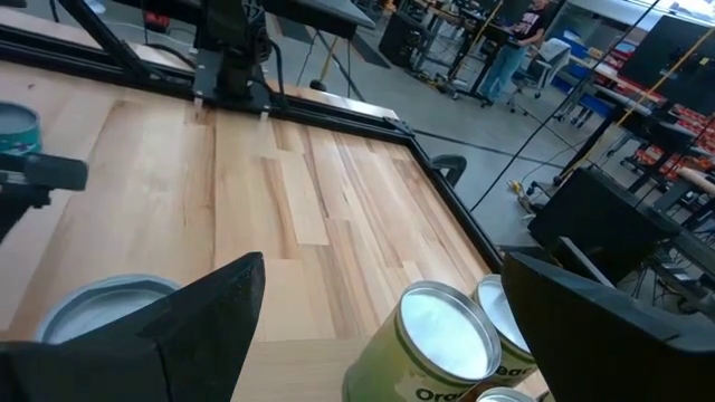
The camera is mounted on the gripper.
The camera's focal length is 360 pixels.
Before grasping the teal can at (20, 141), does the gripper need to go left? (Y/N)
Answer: Y
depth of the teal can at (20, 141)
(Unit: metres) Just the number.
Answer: 0.365
